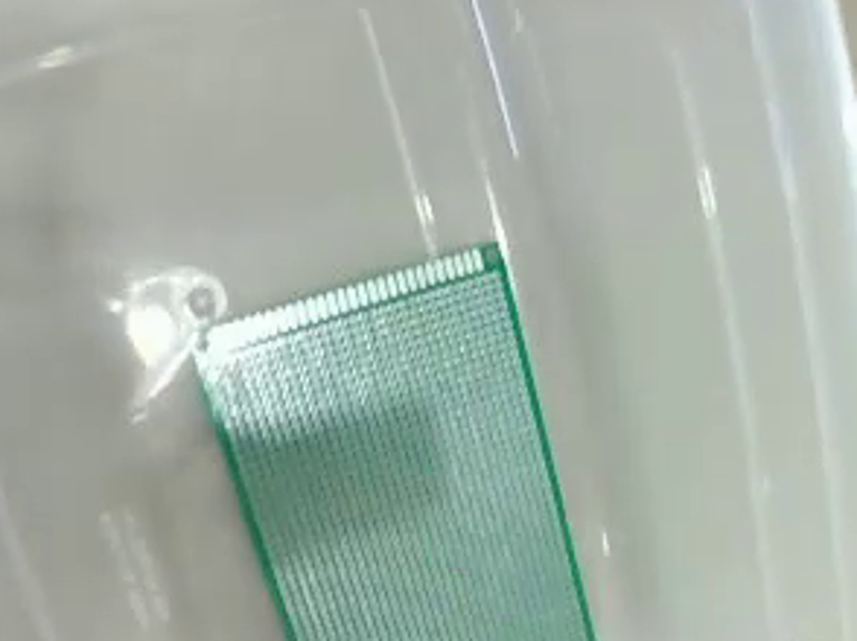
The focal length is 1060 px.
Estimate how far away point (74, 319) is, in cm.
23.2
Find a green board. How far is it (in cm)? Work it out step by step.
Pixel: (397, 502)
Endpoints: (258, 553), (552, 458)
Apparent size = √((552 − 258)² + (553 − 458)²) = 309 px
Physical size ≈ 8.2 cm
Distance from the camera = focal length × physical size / apparent size = 1060 × 8.2 / 309 = 28.1 cm
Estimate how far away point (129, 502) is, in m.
0.244
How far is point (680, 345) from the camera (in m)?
0.241
